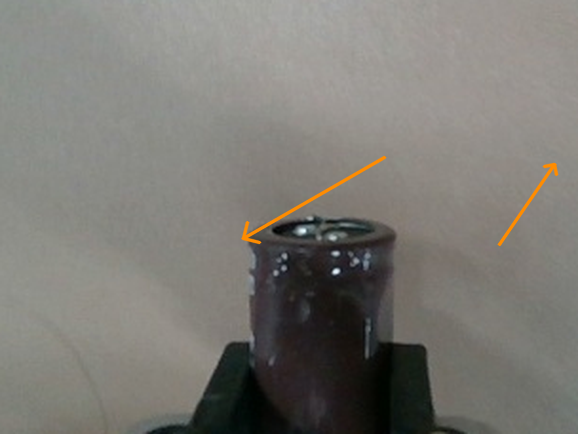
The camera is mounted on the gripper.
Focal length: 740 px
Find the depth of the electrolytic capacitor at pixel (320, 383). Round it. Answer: 14 cm
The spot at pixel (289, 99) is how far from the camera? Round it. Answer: 20 cm
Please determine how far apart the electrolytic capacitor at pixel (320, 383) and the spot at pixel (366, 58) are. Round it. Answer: 9 cm
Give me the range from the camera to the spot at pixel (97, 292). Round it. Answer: 22 cm
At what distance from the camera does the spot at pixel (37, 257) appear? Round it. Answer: 22 cm
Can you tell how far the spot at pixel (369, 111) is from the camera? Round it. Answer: 19 cm
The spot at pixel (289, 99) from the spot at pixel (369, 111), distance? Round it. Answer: 2 cm
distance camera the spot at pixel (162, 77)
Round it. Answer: 20 cm
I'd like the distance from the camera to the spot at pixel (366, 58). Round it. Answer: 19 cm
